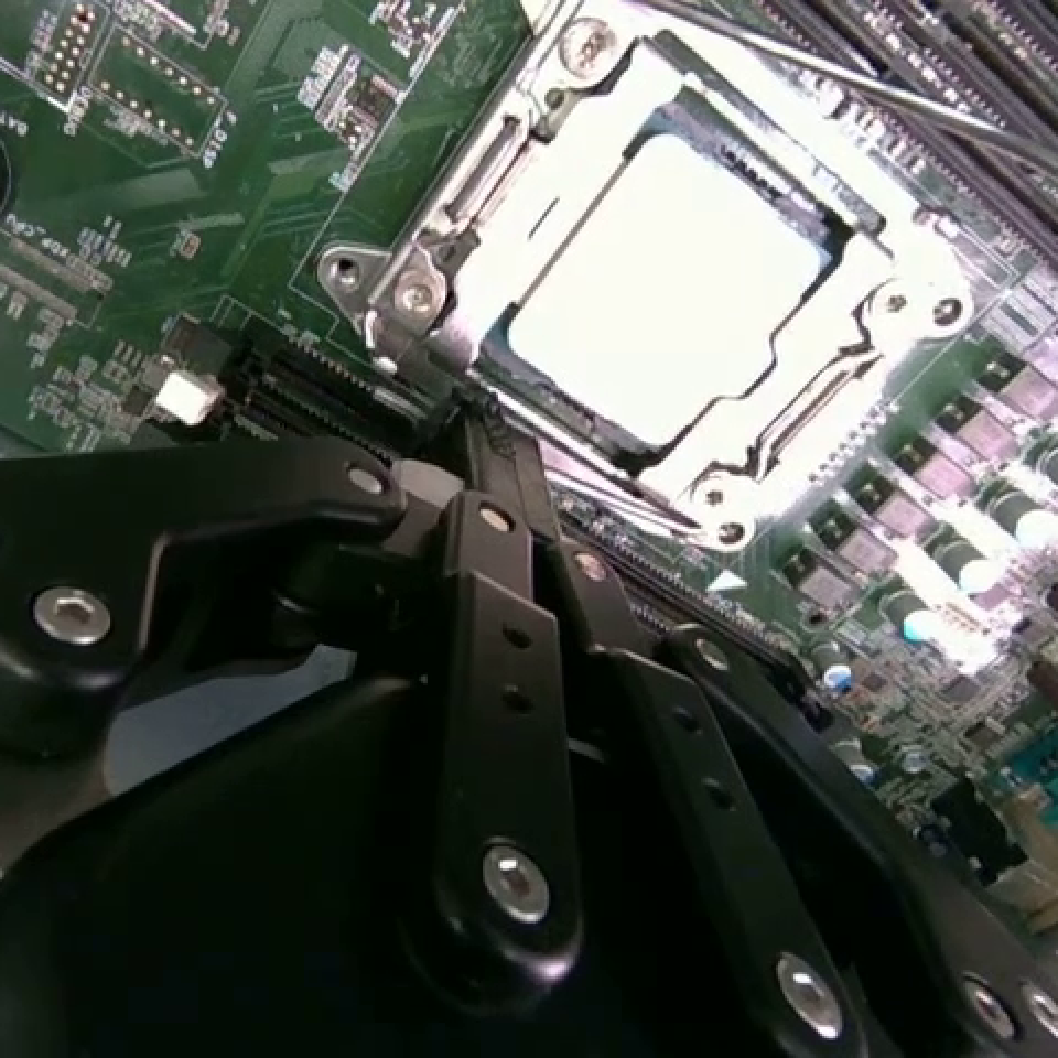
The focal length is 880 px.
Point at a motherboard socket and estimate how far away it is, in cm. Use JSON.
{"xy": [675, 276], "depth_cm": 14.9}
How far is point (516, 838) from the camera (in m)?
0.07
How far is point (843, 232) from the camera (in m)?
0.15
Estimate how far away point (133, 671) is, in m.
0.08
